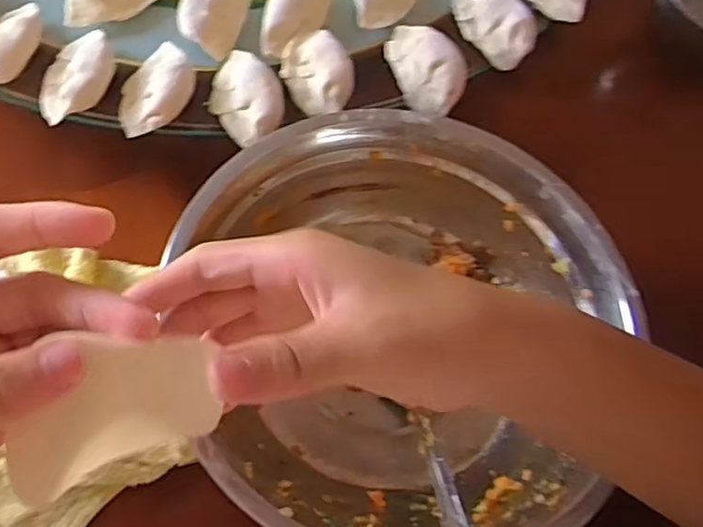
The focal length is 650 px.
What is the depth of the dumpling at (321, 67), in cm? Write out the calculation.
Opposite edges: (318, 29), (317, 115)
Real size: about 5.4 cm
Size in pixels = sqrt((318 - 317)^2 + (115 - 29)^2) = 86 px
Distance from the camera = focal length * real size / size in pixels = 650 * 5.4 / 86 = 40.8 cm
